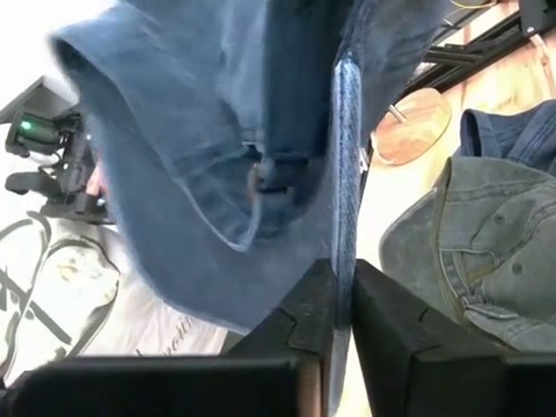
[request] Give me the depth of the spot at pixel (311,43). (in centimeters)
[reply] Roughly 12.2 centimeters from the viewpoint.
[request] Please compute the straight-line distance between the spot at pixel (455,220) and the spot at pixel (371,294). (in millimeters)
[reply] Looks like 345 millimeters.
